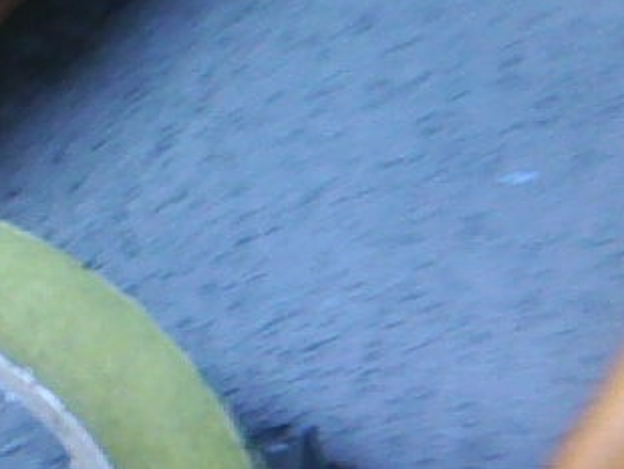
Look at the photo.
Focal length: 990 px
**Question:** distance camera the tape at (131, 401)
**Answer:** 10.1 centimeters

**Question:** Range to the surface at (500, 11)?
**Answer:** 29.6 centimeters

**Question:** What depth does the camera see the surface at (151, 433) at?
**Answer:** 10.1 centimeters

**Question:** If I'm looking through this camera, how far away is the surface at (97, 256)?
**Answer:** 26.3 centimeters

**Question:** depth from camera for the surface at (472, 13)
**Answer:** 29.6 centimeters

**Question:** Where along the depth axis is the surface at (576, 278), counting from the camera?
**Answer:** 25.8 centimeters

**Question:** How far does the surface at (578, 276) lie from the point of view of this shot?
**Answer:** 25.8 centimeters

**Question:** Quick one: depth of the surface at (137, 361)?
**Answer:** 10.3 centimeters

